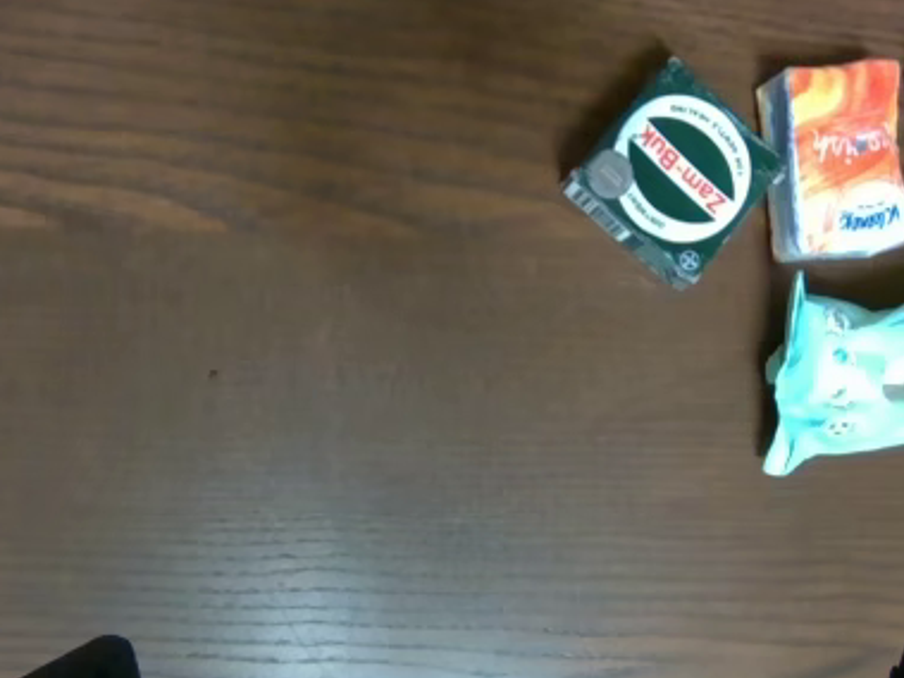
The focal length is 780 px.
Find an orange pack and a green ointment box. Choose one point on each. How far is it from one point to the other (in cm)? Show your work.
Orange pack: pixel (828, 108), depth ≈ 29.7 cm
Green ointment box: pixel (680, 170), depth ≈ 29.5 cm
Offset in the image plane ≈ 6.3 cm
Depth offset = 29.7 − 29.5 = 0.2 cm
Straight-line distance = √(offset in the image plane² + depth offset²) = √(6.3² + 0.2²) = 6.3 cm
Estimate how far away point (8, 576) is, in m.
0.290
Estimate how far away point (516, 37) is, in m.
0.308
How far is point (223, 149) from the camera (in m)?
0.293
